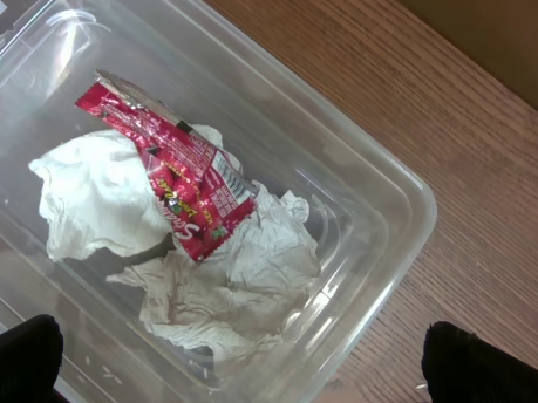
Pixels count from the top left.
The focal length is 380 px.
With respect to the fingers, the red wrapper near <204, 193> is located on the left.
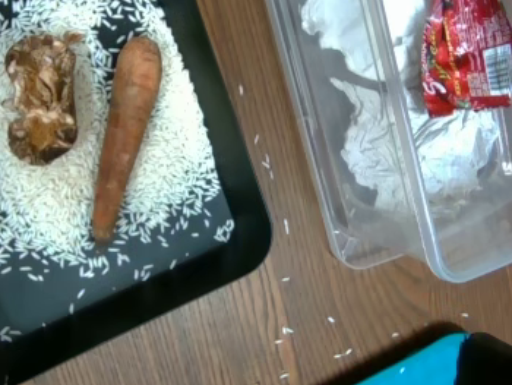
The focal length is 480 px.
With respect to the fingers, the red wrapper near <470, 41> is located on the right.
